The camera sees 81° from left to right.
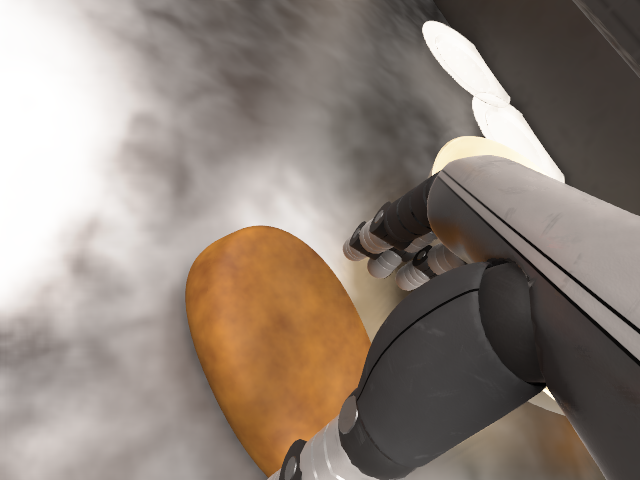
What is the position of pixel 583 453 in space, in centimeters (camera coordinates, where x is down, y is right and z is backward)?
(24.8, 30.7, -43.5)

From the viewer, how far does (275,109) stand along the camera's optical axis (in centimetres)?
46.2

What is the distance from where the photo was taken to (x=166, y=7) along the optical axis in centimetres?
45.3

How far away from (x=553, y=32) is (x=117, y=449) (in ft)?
3.276

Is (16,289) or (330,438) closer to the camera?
(330,438)

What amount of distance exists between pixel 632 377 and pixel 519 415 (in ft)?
1.388

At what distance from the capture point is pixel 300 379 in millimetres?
252

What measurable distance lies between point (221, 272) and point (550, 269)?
218 millimetres

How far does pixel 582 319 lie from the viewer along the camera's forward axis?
0.075 meters

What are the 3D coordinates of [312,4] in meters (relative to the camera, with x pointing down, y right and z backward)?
(-0.407, -0.013, -0.647)

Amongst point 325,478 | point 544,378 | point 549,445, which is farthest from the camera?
point 549,445

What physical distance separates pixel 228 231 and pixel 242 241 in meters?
0.068

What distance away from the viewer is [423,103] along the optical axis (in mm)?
673

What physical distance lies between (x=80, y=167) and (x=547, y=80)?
2.915ft

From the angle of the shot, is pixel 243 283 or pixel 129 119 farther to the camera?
pixel 129 119

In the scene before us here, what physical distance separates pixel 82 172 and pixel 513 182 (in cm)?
31.6

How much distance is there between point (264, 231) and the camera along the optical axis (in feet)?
0.967

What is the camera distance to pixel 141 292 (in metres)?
0.281

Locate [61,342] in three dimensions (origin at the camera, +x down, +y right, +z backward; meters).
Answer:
(0.066, -0.167, -0.242)

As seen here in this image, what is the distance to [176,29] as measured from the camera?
44.3cm

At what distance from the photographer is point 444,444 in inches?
4.32

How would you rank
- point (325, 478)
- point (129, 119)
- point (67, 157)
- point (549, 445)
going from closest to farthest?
1. point (325, 478)
2. point (67, 157)
3. point (129, 119)
4. point (549, 445)

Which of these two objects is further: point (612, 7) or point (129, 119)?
point (612, 7)
